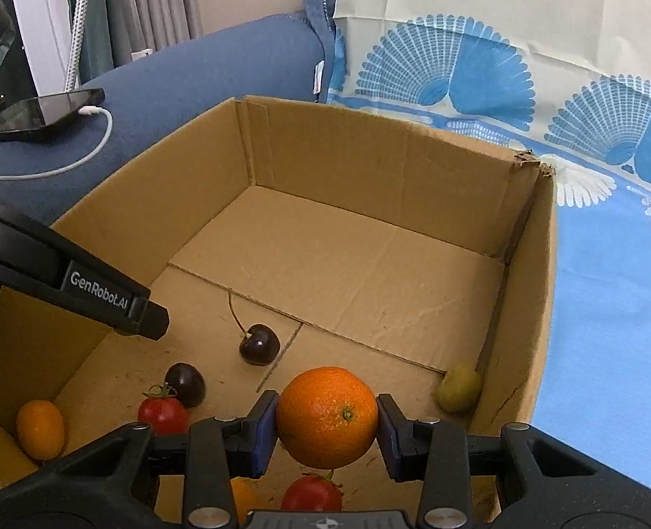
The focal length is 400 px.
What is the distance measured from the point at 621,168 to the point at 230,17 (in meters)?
0.90

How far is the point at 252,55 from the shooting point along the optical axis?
0.46m

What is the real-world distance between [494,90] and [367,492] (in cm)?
53.9

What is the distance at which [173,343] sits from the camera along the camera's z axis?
0.28m

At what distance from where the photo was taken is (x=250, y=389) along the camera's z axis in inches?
9.81

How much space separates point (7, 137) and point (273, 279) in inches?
11.13

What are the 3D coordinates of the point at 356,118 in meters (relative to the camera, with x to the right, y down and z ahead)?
(0.025, -0.119, 0.310)

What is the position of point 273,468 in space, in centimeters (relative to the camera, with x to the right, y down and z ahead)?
(-3.0, 11.7, 21.0)

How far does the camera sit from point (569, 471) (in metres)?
0.07

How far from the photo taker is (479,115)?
1.774ft

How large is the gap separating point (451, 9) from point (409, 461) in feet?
1.94

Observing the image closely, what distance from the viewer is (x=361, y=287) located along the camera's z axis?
1.010ft

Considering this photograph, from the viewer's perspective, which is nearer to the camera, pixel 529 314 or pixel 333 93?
pixel 529 314

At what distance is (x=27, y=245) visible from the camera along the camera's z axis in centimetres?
9.1

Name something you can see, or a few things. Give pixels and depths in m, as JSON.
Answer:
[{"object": "orange", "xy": [327, 416], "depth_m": 0.116}]

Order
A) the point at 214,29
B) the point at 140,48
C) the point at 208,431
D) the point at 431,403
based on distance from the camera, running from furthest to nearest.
the point at 214,29 > the point at 140,48 > the point at 431,403 > the point at 208,431

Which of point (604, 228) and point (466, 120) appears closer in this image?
point (604, 228)

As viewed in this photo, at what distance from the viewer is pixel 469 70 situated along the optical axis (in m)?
0.51
